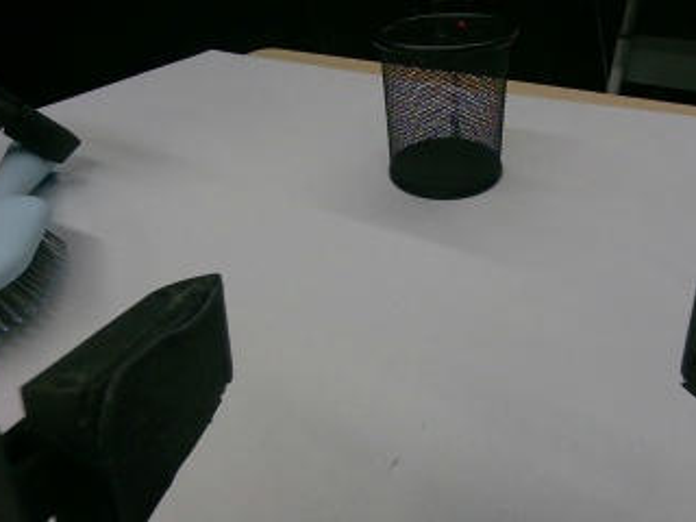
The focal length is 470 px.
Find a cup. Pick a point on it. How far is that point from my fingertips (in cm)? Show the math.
Where the fingertips would meet: pixel (449, 287), depth: about 11.2 cm
Cup: pixel (442, 48), depth: about 25.8 cm
Forward = object depth - fingertip depth = 25.8 - 11.2 = 14.6 cm
Right of the fingertips: about 0.8 cm
Down from the fingertips: about -12.2 cm
Distance = sqrt(forward^2 + right^2 + down^2) = sqrt(14.6^2 + 0.8^2 + (-12.2)^2) = 19.0 cm
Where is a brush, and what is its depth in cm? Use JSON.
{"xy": [7, 253], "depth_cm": 23.1}
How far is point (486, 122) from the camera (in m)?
0.300
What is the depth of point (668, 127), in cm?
39.2
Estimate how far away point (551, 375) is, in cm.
20.7
